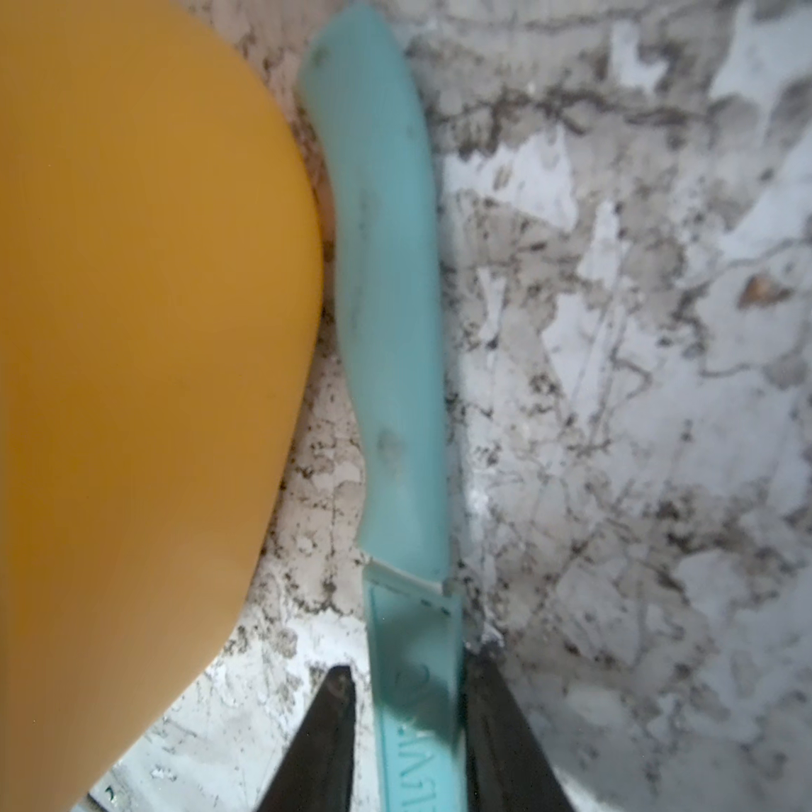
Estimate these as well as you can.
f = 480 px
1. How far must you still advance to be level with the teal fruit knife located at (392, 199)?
roughly 1.3 cm
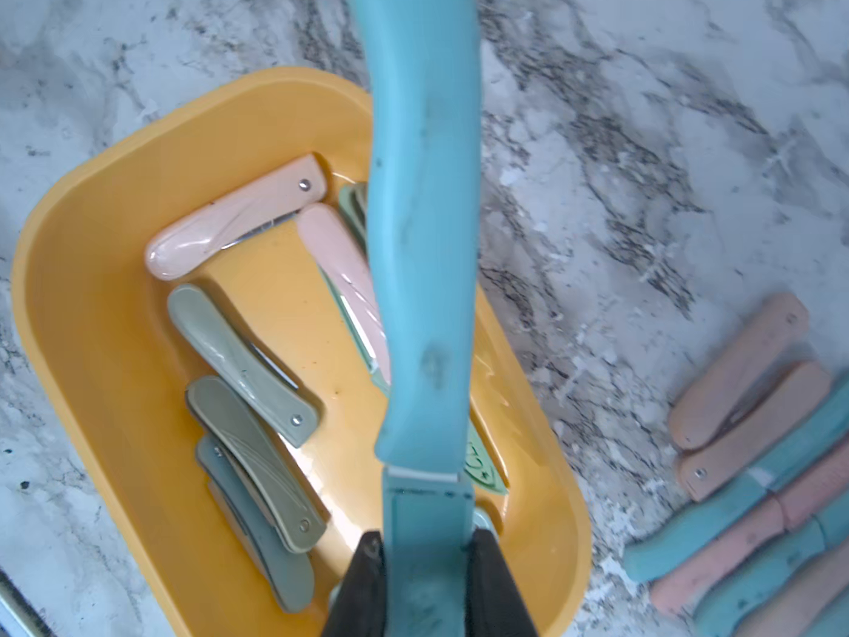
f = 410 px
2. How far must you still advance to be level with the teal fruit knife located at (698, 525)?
roughly 9.5 cm
